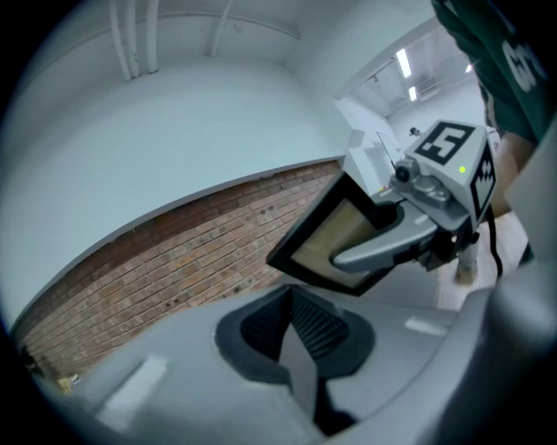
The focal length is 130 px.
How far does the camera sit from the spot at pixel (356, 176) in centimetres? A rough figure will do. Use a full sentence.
The distance between the lens and the spot at pixel (356, 176) is 133 centimeters.

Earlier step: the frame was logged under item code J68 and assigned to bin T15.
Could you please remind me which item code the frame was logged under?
J68

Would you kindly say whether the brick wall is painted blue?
No, it isn't.

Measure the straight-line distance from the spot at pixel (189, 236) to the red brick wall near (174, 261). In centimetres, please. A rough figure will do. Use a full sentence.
The red brick wall near (174, 261) lies at a distance from the spot at pixel (189, 236) of about 16 centimeters.

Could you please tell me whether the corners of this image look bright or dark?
They look dark.

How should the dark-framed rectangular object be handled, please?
Please grip it gently by its frame and avoid pressing on the flat panel inside.

